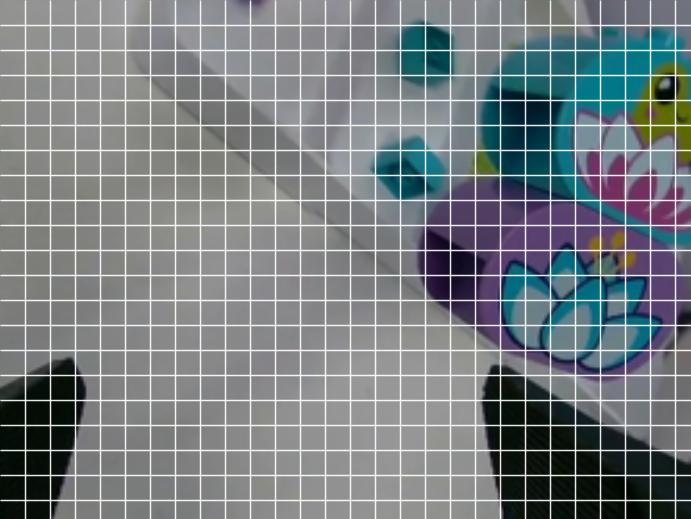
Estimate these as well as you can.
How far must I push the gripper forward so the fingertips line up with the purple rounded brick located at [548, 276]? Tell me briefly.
Still 0.026 m.
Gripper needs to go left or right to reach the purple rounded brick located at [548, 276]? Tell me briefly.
The purple rounded brick located at [548, 276]? right.
